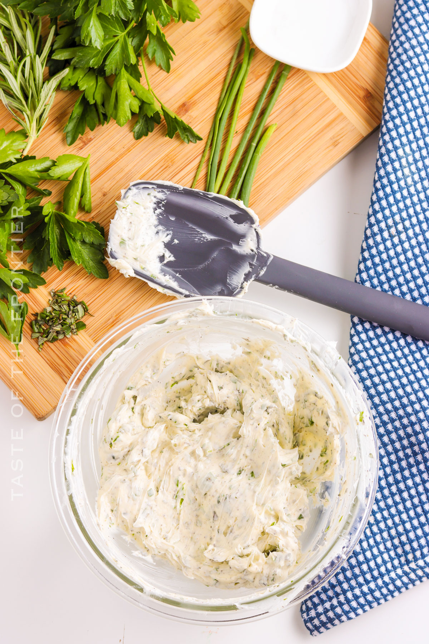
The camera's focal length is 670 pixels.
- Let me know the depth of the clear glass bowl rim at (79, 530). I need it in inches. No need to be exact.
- about 15 in
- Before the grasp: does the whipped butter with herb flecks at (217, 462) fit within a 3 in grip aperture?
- no
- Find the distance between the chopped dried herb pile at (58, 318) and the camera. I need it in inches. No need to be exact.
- about 16 in
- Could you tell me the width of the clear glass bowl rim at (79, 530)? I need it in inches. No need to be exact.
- about 7 in
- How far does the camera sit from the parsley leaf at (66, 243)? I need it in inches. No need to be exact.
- about 16 in
